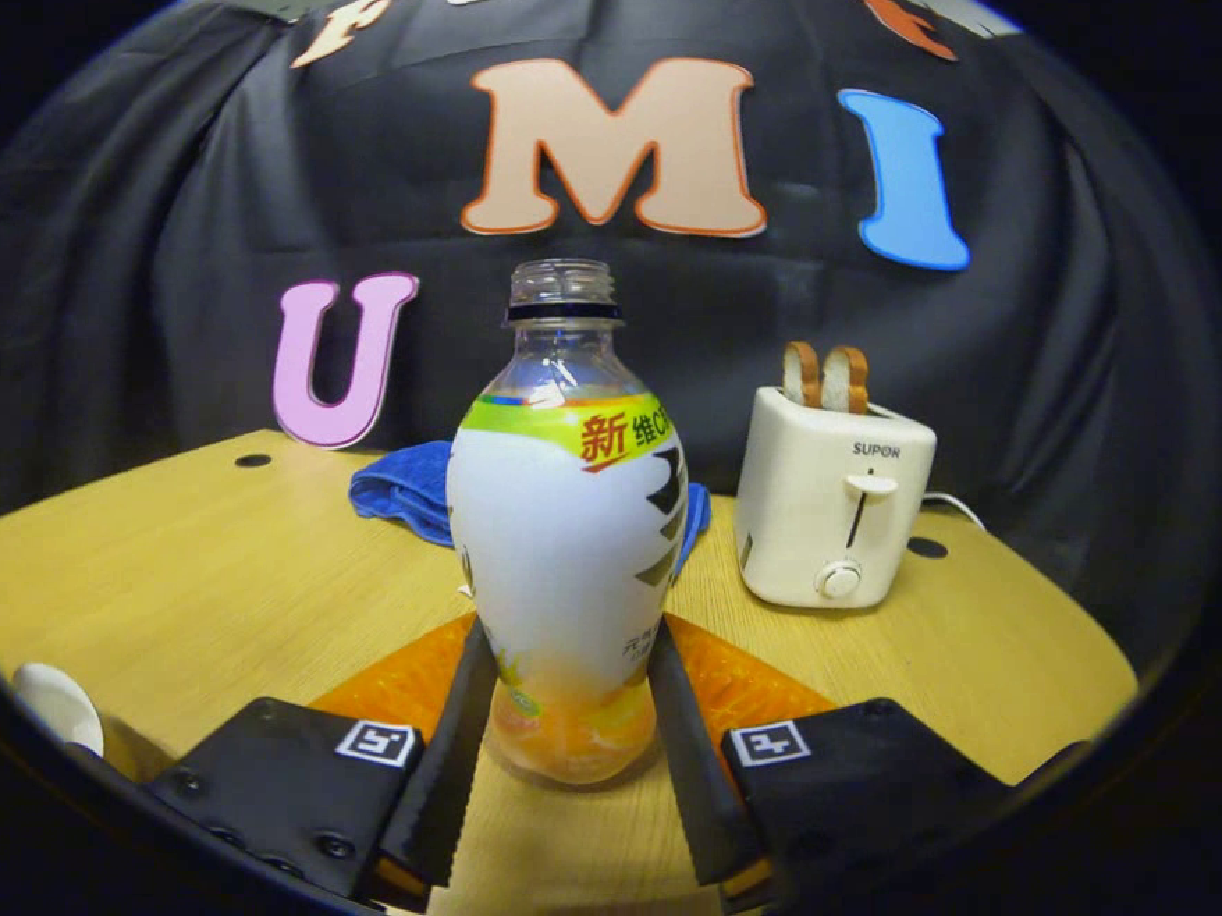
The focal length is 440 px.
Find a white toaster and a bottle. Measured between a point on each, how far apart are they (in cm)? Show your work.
White toaster: at (834, 475), depth ≈ 27.7 cm
Bottle: at (568, 472), depth ≈ 8.7 cm
Offset across the image ≈ 18.3 cm
Depth offset = 27.7 - 8.7 = 19.0 cm
Total distance = sqrt(offset across the image^2 + depth offset^2) = sqrt(18.3^2 + 19.0^2) = 26.4 cm
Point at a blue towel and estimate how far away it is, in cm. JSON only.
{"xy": [401, 482], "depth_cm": 44.6}
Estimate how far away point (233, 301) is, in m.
0.596
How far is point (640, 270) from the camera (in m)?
0.527
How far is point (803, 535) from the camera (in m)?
0.293
